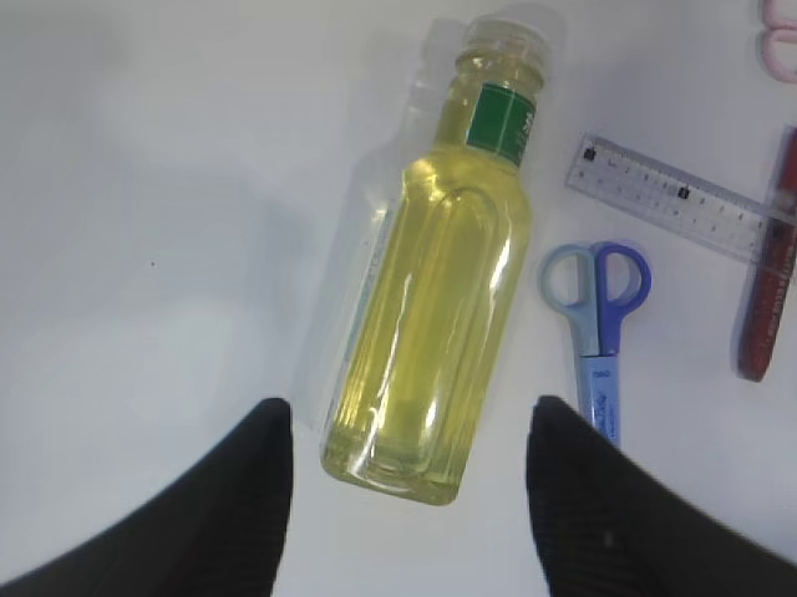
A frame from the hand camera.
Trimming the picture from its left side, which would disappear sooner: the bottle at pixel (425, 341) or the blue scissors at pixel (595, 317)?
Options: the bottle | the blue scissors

the bottle

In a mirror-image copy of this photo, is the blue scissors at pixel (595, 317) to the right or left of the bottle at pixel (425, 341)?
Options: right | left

left

